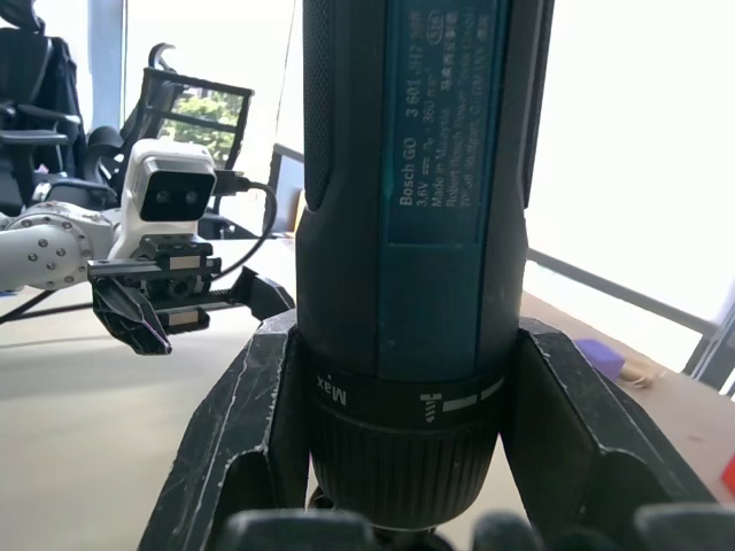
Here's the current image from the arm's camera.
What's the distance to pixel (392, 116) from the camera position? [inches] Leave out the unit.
2.4
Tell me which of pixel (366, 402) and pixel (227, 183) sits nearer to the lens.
pixel (366, 402)
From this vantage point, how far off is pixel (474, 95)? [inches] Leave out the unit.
2.4
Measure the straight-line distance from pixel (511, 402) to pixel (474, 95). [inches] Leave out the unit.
2.1
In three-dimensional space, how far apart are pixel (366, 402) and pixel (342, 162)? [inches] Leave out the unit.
1.5
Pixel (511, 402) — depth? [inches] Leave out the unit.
3.2
